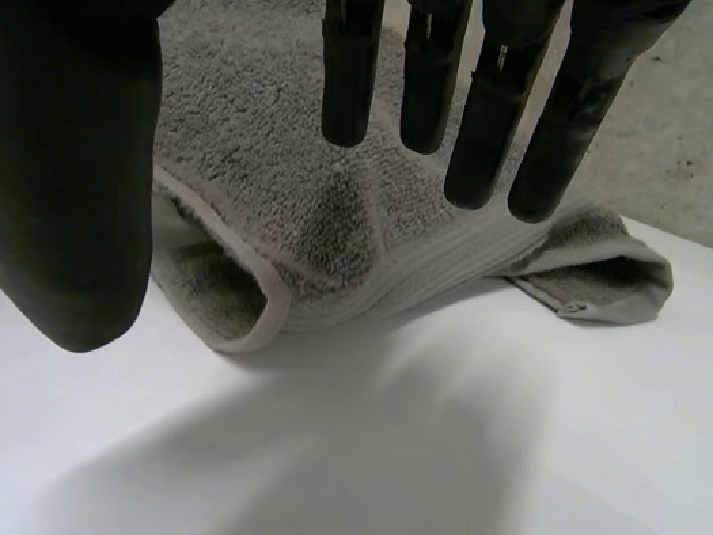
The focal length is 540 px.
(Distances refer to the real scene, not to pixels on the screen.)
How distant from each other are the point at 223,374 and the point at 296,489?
0.165 ft

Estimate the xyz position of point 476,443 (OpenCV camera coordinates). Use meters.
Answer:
(0.040, 0.059, 0.178)

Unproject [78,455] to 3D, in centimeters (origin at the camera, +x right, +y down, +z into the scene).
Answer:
(-7.4, 5.0, 13.9)

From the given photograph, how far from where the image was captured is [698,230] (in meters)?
0.61

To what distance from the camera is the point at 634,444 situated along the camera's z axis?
0.641 feet

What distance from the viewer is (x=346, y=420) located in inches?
6.82

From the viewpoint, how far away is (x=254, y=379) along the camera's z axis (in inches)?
7.08

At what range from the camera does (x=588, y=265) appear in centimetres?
32.9

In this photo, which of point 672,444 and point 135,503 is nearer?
point 135,503

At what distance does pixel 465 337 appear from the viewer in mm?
235

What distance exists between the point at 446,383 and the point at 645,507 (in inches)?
2.94

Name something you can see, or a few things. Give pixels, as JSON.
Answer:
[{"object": "folded towel", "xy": [268, 194]}]

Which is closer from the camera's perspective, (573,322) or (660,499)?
(660,499)

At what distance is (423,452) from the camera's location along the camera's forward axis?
6.63 inches

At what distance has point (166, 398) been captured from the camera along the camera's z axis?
163 mm

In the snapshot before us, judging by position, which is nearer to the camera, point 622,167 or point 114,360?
point 114,360

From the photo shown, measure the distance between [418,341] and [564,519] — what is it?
0.287ft

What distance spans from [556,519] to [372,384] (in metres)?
0.07
